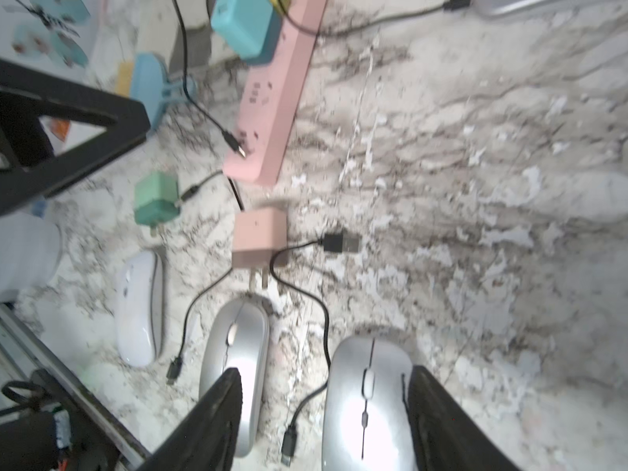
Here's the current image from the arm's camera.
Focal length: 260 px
Question: If a marble started at the white mouse at [139, 282] and rolled straight toward the left edge of the photo, would it cross the photo's centre line?
Answer: no

Question: If the two were slid sideways, each keeping its distance from the camera, until they overlapped in the picture, which of the white mouse at [139, 282] or the grey mouse at [366, 426] would be on top?
Answer: the grey mouse

Question: If the white mouse at [139, 282] should be pushed away from the grey mouse at [366, 426], do the fingers go on its left or right side in the camera image?
Answer: right

Question: A robot ignoring depth compares the image sizes of the white mouse at [139, 282] and the grey mouse at [366, 426]. Would it overestimate or underestimate the true size of the grey mouse at [366, 426] relative to the white mouse at [139, 282]?
Answer: overestimate

Question: Answer false or true: the teal plug block at [241, 18] is to the right of the grey mouse at [366, 426].
Answer: false

Question: If the items were numbered upward starting from the bottom of the picture, which of the grey mouse at [366, 426] or the teal plug block at [241, 18] gets the smaller number?
Answer: the grey mouse

